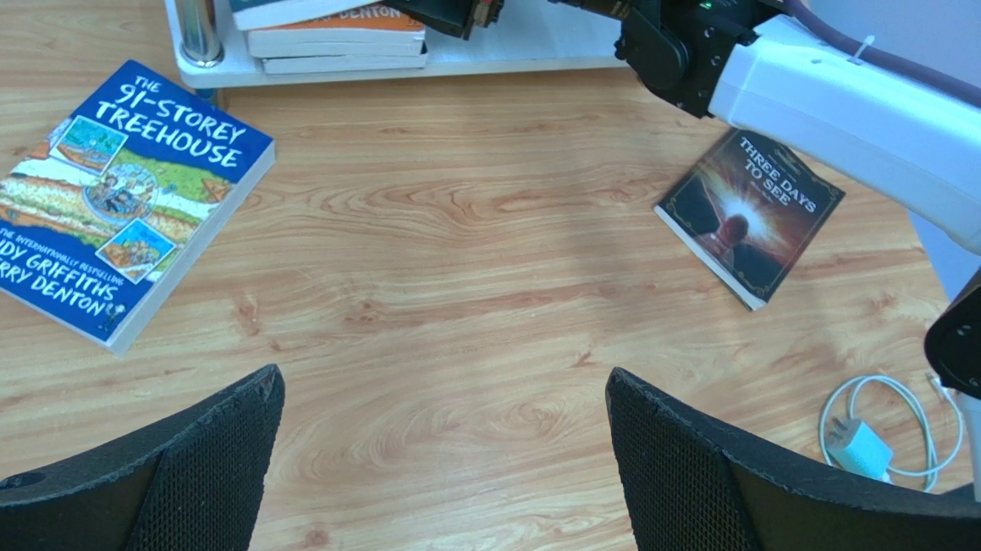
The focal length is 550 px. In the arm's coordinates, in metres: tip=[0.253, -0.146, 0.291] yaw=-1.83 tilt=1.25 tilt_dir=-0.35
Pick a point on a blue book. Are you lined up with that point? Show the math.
Blue book: pixel (101, 197)
Where the gripper would land if lowered straight down: (343, 465)
Gap right in the image: about -0.189 m
Gap up in the image: about 0.174 m
Image right, in the arm's axes = (cos(yaw), sin(yaw)) = (cos(-1.83), sin(-1.83)) = (-0.256, -0.967)
Image up, in the arm's axes = (-sin(yaw), cos(yaw)) = (0.967, -0.256)
Move = gap right * image right + gap up * image up = -0.189 * (-0.256, -0.967) + 0.174 * (0.967, -0.256) = (0.217, 0.138) m
Goal = tip + move = (0.253, -0.146) + (0.217, 0.138) = (0.470, -0.008) m
Length of the move = sqrt(0.217^2 + 0.138^2) = 0.257 m
Lined up (within 0.02 m)? 0.257 >= 0.02, so no
